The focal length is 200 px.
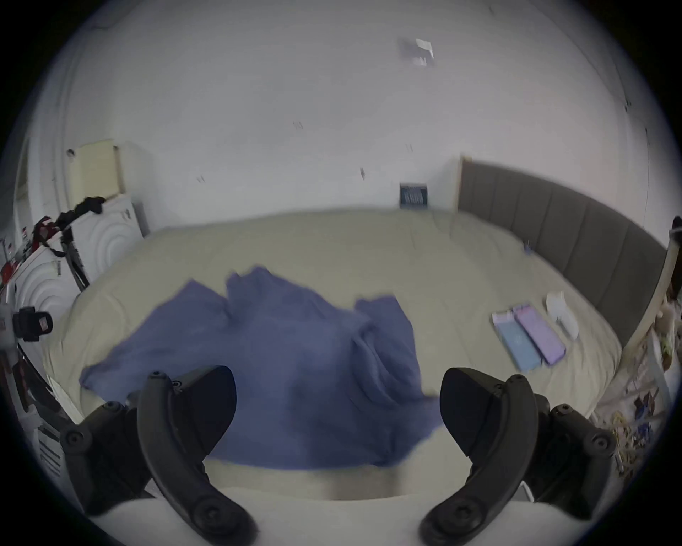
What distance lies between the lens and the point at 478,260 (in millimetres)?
519

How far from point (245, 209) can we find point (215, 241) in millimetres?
445

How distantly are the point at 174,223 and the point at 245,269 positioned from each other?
1.106 meters

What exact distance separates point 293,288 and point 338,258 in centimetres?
17.4

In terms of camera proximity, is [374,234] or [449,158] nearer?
[374,234]

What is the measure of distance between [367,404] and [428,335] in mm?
171

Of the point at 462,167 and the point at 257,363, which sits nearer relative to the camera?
the point at 257,363

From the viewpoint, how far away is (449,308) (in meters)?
0.378

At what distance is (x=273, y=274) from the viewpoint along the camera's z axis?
1.635 ft

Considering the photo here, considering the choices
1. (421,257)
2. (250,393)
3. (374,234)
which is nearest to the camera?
(250,393)

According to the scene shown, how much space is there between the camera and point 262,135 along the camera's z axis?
872 millimetres

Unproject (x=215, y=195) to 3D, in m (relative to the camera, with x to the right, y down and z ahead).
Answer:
(-0.761, -0.474, 1.016)

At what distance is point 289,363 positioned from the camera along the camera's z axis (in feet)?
0.917

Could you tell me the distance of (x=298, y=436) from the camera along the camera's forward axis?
0.195 metres

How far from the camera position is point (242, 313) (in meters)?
0.363

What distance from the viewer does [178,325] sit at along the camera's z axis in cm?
33.7

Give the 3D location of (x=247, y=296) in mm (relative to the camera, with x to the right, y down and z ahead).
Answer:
(-202, 49, 401)

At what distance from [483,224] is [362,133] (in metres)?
0.762

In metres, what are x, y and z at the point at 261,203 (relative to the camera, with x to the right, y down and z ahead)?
(-0.462, -0.406, 1.073)

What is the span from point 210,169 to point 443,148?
4.518 ft

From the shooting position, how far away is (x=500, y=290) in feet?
1.334

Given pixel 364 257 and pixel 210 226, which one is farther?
pixel 210 226

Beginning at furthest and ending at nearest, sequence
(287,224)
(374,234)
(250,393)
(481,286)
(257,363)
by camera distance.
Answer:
(287,224), (374,234), (481,286), (257,363), (250,393)
